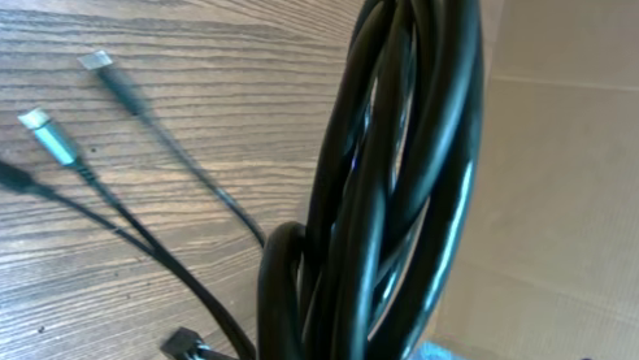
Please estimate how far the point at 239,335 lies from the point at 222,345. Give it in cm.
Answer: 2.2
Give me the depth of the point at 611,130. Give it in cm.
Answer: 72.0
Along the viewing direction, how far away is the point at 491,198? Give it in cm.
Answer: 85.3
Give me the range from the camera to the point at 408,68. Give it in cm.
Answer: 7.2
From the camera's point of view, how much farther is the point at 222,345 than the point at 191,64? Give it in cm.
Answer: 9.5
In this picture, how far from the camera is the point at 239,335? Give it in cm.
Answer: 43.3
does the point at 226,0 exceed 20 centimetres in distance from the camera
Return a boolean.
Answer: true
